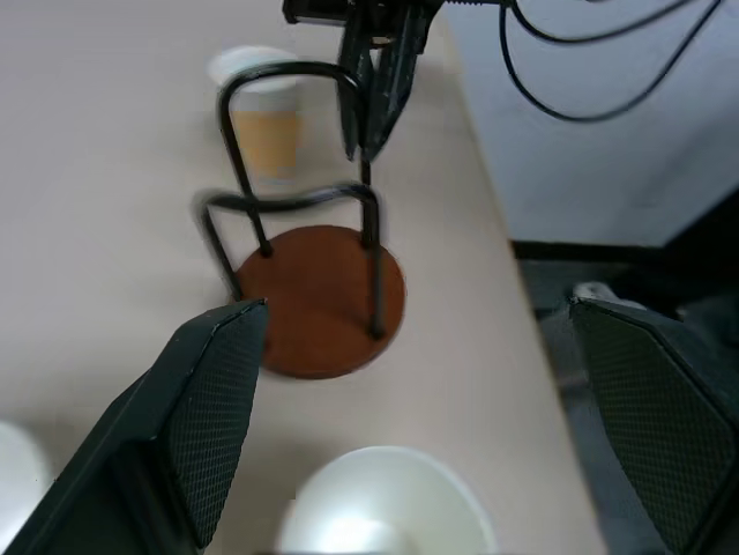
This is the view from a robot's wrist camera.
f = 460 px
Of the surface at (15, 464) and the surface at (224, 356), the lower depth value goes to the surface at (224, 356).
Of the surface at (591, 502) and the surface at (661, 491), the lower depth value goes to the surface at (661, 491).
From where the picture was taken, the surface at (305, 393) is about 0.273 meters away.
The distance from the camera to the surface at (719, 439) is 0.061 meters.
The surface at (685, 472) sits 0.067 meters from the camera.
